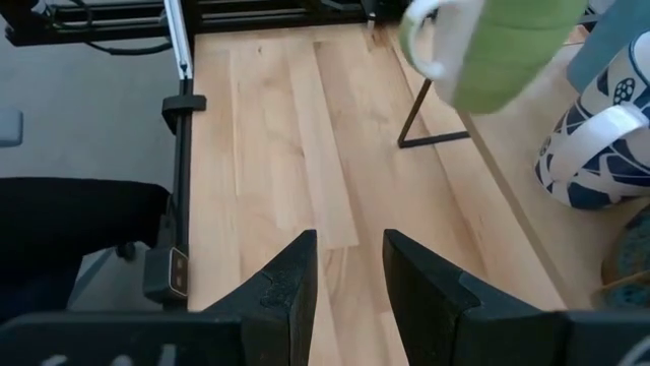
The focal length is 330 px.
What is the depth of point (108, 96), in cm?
142.7
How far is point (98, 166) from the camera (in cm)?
124.9
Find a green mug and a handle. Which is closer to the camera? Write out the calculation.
Green mug: pixel (500, 37), depth ≈ 20.3 cm
Handle: pixel (620, 120), depth ≈ 17.5 cm
Comparison: 17.5 < 20.3
Closer: handle
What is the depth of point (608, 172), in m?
0.211
